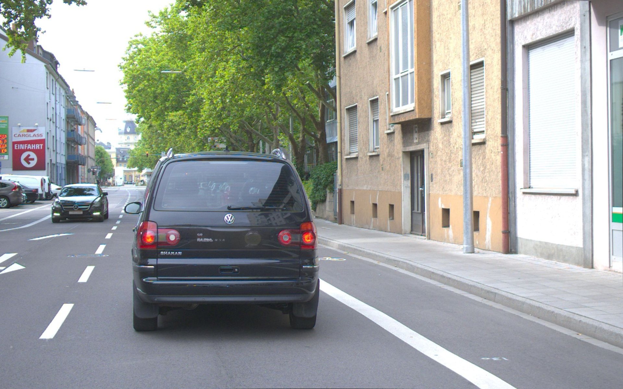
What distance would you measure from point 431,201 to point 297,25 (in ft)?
46.5

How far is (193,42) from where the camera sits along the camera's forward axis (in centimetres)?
7120

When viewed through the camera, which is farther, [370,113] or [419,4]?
[370,113]

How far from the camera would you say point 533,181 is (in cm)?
1821

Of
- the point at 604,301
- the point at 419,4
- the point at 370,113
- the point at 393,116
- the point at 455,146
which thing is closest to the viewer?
the point at 604,301

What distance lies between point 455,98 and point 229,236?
13.9 metres

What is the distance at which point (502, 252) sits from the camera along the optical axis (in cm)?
1932

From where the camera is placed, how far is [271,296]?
954 cm

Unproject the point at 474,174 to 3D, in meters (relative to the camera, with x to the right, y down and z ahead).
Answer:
(3.15, -0.30, 21.29)

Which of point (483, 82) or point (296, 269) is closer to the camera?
point (296, 269)

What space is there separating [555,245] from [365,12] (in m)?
15.1

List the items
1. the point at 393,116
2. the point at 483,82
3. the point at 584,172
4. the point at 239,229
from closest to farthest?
the point at 239,229
the point at 584,172
the point at 483,82
the point at 393,116

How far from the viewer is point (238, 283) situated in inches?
373

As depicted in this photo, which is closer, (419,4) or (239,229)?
(239,229)

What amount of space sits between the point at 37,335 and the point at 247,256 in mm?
2395

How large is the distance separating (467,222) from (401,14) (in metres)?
6.33

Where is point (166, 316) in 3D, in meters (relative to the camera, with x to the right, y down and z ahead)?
(-1.27, 1.10, 9.83)

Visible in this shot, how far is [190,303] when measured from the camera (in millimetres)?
9408

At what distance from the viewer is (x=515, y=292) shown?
13.3m

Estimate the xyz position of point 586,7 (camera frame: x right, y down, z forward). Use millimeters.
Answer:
(3958, -2595, 15901)

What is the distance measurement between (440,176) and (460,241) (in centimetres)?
204

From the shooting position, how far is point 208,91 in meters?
71.5

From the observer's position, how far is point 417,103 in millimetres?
24270
